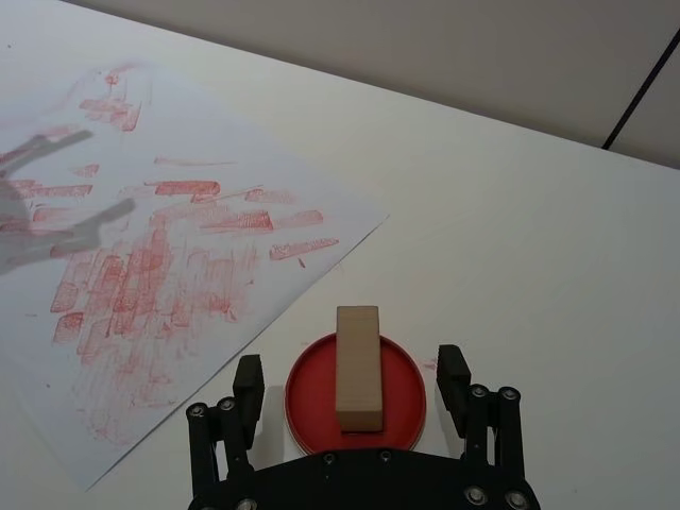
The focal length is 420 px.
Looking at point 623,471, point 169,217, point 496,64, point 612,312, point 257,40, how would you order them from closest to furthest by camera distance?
point 623,471 < point 612,312 < point 169,217 < point 496,64 < point 257,40

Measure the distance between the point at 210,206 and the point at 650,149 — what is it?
303mm

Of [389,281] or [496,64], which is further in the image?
[496,64]

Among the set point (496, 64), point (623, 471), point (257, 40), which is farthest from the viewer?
point (257, 40)

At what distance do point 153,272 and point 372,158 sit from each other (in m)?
0.160

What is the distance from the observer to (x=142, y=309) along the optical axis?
23.3 cm

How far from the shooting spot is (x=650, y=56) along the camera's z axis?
0.823ft

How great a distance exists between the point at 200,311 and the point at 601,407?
0.213 meters

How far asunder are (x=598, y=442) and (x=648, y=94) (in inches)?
8.59

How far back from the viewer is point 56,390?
8.30 inches

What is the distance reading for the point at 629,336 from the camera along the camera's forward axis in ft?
0.720

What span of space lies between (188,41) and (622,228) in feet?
1.198

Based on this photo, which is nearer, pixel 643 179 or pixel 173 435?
pixel 173 435

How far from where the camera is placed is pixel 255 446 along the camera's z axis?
197mm

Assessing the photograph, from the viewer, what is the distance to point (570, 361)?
8.47 inches

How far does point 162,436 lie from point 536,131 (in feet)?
1.010

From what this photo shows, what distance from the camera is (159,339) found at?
0.225 metres

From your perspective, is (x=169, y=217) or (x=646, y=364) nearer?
(x=646, y=364)

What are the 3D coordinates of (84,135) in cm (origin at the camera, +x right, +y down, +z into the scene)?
(-18.5, -8.7, 30.2)

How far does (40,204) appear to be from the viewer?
0.271m

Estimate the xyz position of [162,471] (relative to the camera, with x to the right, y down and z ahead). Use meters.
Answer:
(-0.082, 0.100, 0.192)

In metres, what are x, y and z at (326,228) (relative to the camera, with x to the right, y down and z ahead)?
(-0.008, -0.016, 0.262)

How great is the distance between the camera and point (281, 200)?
10.69 inches
